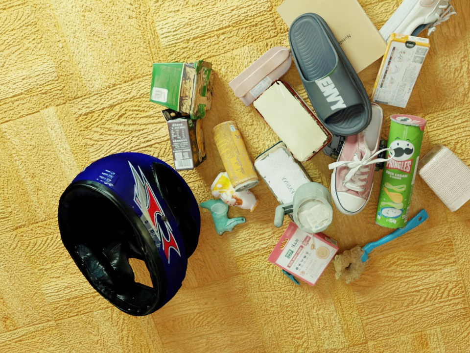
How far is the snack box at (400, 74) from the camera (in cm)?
89.6
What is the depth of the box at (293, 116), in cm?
93.0
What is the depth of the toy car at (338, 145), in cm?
96.9
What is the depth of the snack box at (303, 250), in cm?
103.1
